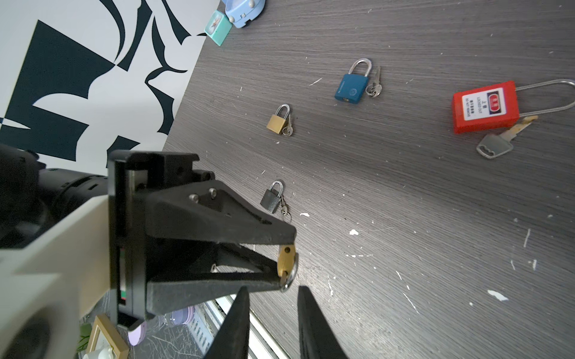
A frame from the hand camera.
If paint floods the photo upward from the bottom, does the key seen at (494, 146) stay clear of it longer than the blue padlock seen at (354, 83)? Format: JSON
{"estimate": "no"}
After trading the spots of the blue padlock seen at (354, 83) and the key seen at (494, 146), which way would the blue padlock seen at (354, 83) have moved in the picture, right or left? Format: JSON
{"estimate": "right"}
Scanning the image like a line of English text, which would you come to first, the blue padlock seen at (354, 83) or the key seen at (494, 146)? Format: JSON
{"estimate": "the blue padlock"}
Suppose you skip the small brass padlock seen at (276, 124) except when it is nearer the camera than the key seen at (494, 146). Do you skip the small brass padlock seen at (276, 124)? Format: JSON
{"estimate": "yes"}
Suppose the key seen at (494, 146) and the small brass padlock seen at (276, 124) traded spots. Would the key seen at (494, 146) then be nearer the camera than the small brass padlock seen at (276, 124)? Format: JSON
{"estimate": "no"}
